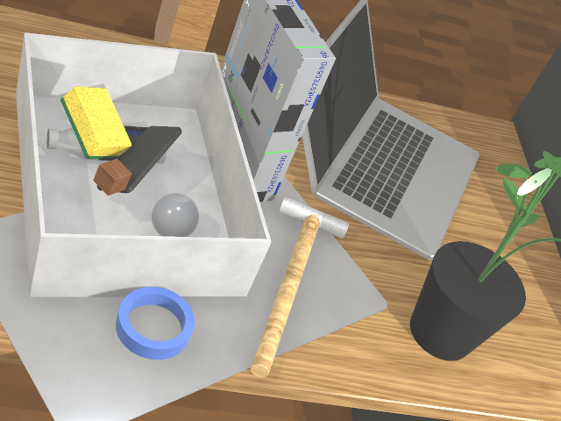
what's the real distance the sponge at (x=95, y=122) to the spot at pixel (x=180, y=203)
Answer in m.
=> 0.17
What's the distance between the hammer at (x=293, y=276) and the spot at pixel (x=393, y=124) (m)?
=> 0.48
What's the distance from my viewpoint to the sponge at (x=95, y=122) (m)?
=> 1.28
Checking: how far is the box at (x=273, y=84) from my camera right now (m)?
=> 1.28
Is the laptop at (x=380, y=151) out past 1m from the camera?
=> yep
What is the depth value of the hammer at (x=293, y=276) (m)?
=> 1.30
